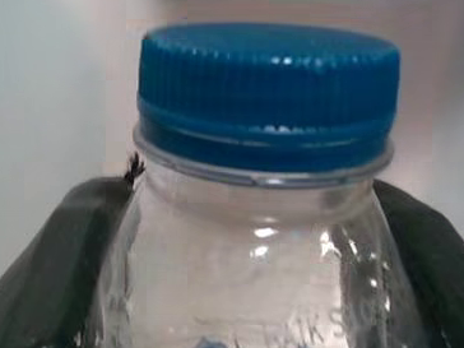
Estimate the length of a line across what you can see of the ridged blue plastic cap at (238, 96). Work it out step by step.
Physical size ≈ 3.5 cm
Edge pixels: (137, 91), (397, 104)
Size in the image = √((397 - 137)² + (104 - 91)²) = 260 px
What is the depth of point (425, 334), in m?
0.063
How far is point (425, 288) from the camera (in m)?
0.065
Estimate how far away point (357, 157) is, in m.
0.068
